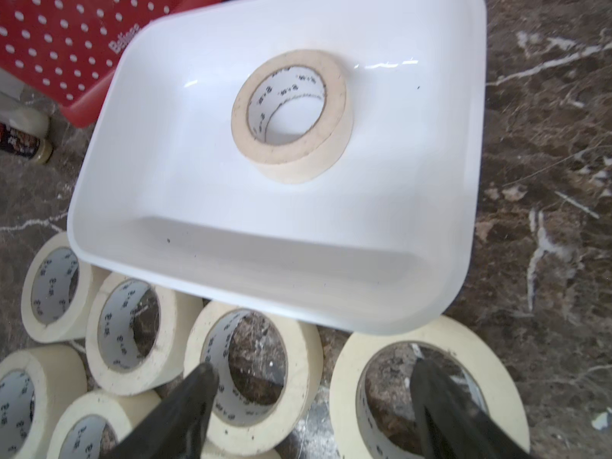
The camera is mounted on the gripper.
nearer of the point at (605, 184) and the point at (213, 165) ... The point at (605, 184)
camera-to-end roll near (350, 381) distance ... 17.7 cm
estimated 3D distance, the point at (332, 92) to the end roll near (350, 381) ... 21.5 cm
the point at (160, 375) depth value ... 23.6 cm
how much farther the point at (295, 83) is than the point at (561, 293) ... 9.0 cm
